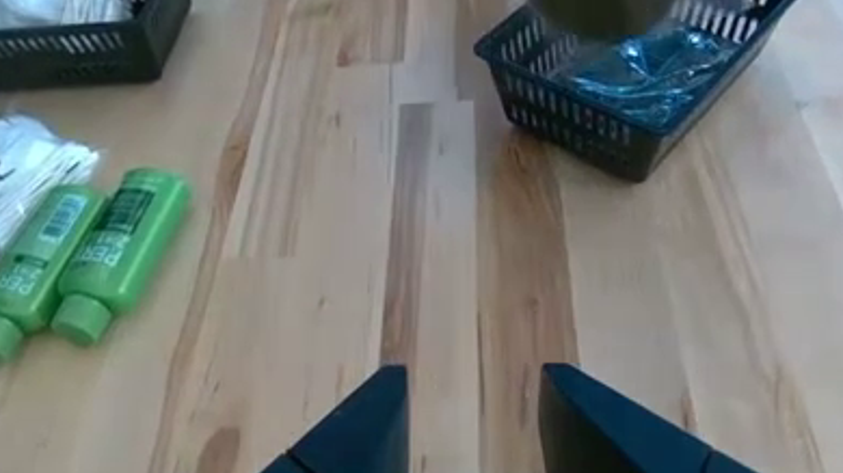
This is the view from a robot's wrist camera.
Query: Viewed in portrait after a clockwise quarter-turn, does the green bottle at pixel (x=104, y=279) lie toward the top or bottom?
Result: Top.
Query: To bring the green bottle at pixel (x=104, y=279) to the middle of the view, should the image content be dragged left or right?
Result: Right.
